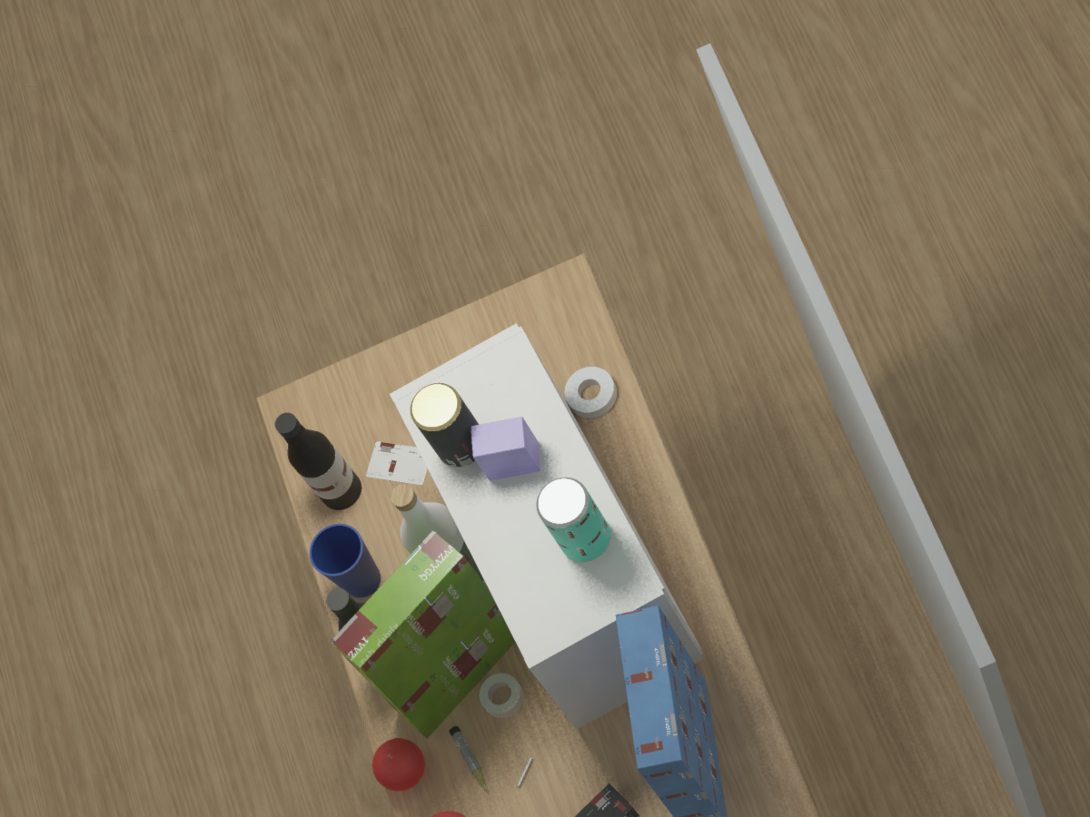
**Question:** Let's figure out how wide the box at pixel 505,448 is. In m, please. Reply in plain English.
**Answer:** It's about 0.08 m across.

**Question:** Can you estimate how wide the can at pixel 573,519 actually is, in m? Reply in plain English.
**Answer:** Roughly 0.06 m.

